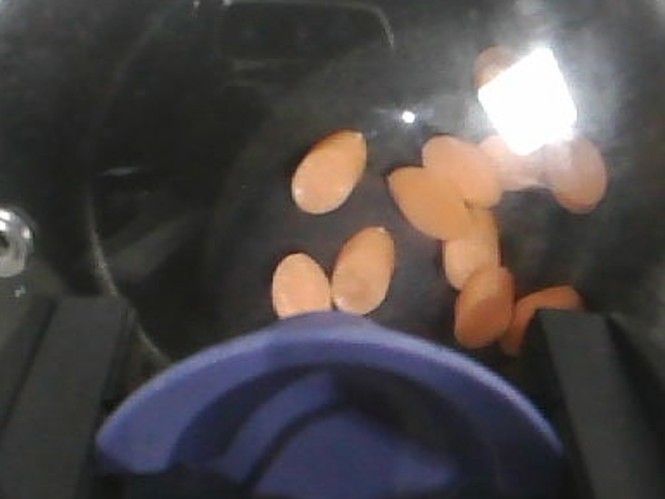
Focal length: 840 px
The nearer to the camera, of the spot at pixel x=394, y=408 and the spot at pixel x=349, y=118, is the spot at pixel x=394, y=408.
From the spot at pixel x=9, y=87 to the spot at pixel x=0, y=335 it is 0.07 m.
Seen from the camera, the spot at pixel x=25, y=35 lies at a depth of 0.22 m.
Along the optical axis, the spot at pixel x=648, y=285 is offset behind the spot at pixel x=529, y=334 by 0.13 m.
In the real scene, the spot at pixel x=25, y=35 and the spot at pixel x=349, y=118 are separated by 0.09 m, point to point.
